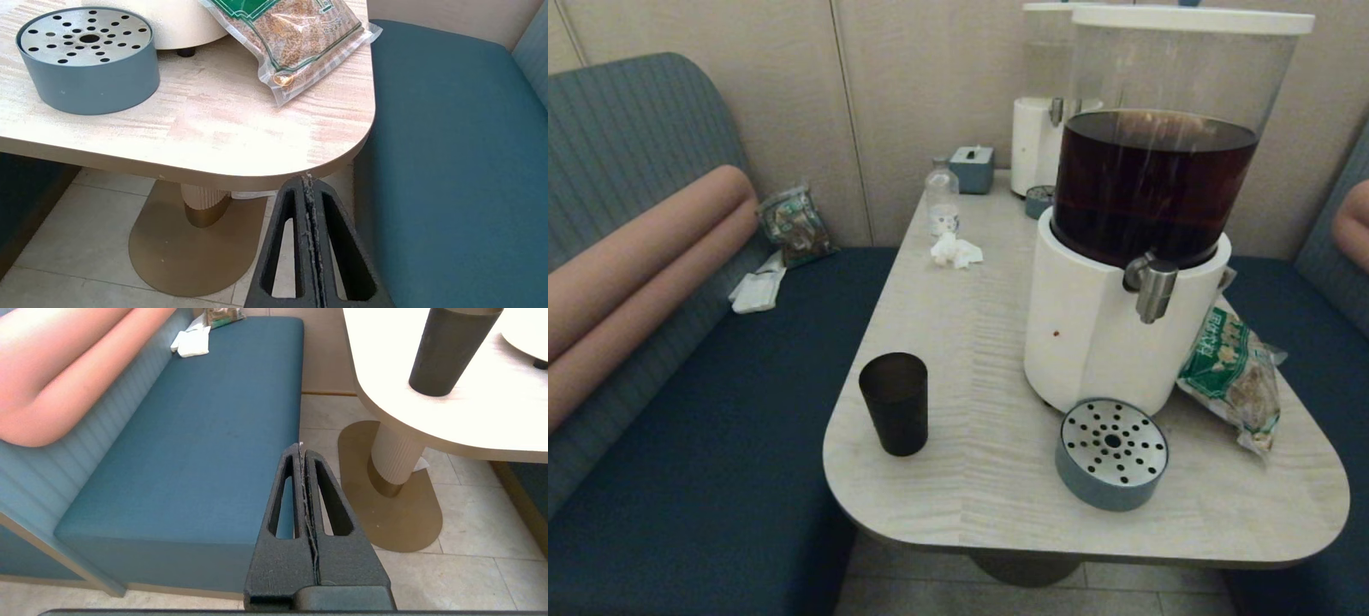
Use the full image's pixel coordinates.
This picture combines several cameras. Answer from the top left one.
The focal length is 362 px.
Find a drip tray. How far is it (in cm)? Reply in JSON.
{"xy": [88, 56], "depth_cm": 31.6}
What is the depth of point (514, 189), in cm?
75.4
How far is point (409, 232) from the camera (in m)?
0.66
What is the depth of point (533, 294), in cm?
60.1
